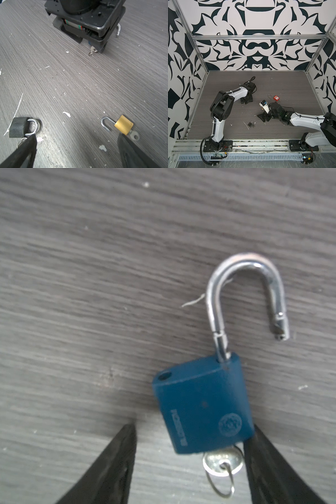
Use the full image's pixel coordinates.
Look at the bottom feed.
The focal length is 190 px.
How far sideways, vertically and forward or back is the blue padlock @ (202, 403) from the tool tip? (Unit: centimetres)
0.7 cm right, 2.8 cm up, 0.6 cm back.
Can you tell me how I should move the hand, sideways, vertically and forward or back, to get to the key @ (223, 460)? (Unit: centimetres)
1.8 cm right, 0.7 cm down, 0.6 cm back.
